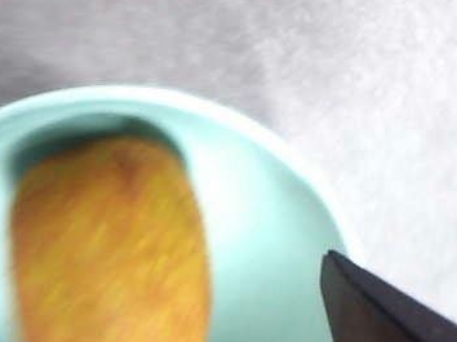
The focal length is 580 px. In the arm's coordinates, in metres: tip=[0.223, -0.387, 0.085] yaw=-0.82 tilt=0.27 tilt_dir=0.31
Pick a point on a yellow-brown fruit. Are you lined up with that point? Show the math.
Yellow-brown fruit: at (112, 265)
Going straight down, the gripper lands at: (141, 241)
Error right in the picture ≈ -0.007 m
Error up in the picture ≈ -0.006 m
Picture right, in the arm's axes = (cos(yaw), sin(yaw)) = (cos(-0.82), sin(-0.82)) = (0.682, -0.731)
Picture up, in the arm's axes = (-sin(yaw), cos(yaw)) = (0.731, 0.682)
Move = error right × picture right + error up × picture up = -0.007 × (0.682, -0.731) + (-0.006) × (0.731, 0.682) = (-0.009, 0.001) m
New position = tip + move = (0.223, -0.387) + (-0.009, 0.001) = (0.214, -0.386) m
Distance to move = √((-0.009)² + 0.001²) = 0.009 m
Lined up (within 0.02 m)? 0.009 < 0.02, so yes
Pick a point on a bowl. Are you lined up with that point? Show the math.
Bowl: at (279, 337)
Going straight down, the gripper lands at: (141, 241)
Error right in the picture ≈ 0.050 m
Error up in the picture ≈ -0.048 m
Picture right, in the arm's axes = (cos(yaw), sin(yaw)) = (cos(-0.82), sin(-0.82)) = (0.682, -0.731)
Picture up, in the arm's axes = (-sin(yaw), cos(yaw)) = (0.731, 0.682)
Move = error right × picture right + error up × picture up = 0.050 × (0.682, -0.731) + (-0.048) × (0.731, 0.682) = (-0.001, -0.069) m
New position = tip + move = (0.223, -0.387) + (-0.001, -0.069) = (0.222, -0.456) m
Distance to move = √((-0.001)² + (-0.069)²) = 0.069 m
Lined up (within 0.02 m)? 0.069 ≥ 0.02, so no
